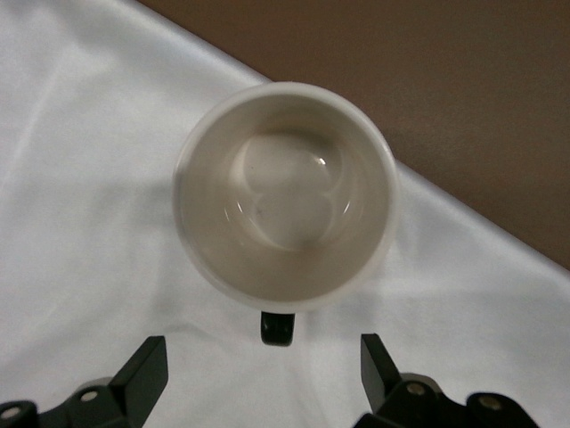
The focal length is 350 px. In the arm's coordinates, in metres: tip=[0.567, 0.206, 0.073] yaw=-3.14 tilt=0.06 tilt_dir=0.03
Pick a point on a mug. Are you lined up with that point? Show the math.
Mug: at (286, 200)
Going straight down, the gripper lands at: (271, 315)
Gap right in the image ~ 0.007 m
Gap up in the image ~ 0.063 m
Image right, in the arm's axes = (cos(yaw), sin(yaw)) = (cos(-3.14), sin(-3.14)) = (-1.000, -0.002)
Image up, in the arm's axes = (-sin(yaw), cos(yaw)) = (0.002, -1.000)
Move = gap right * image right + gap up * image up = 0.007 * (-1.000, -0.002) + 0.063 * (0.002, -1.000) = (-0.007, -0.063) m
Target = tip + move = (0.567, 0.206) + (-0.007, -0.063) = (0.560, 0.143) m
Distance to move = sqrt((-0.007)**2 + (-0.063)**2) = 0.063 m
Lined up (within 0.02 m)? 0.063 >= 0.02, so no
